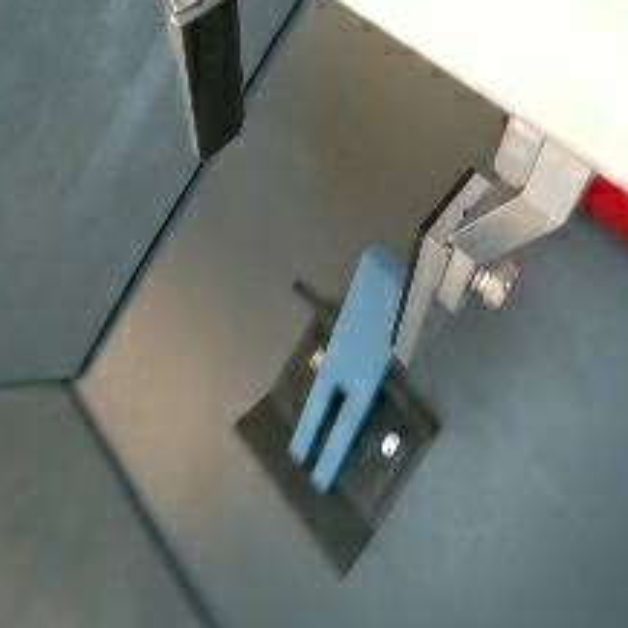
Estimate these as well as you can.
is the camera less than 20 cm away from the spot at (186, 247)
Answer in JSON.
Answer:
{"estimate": false}
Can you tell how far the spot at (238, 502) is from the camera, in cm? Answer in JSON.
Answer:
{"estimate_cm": 39.1}
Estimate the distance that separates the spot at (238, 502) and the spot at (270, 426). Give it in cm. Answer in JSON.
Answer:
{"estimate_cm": 6.6}
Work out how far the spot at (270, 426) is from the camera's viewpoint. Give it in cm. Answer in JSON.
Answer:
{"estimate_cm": 36.9}
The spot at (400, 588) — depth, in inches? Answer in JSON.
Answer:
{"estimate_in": 13.6}
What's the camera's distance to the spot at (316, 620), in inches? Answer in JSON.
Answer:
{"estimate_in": 14.2}
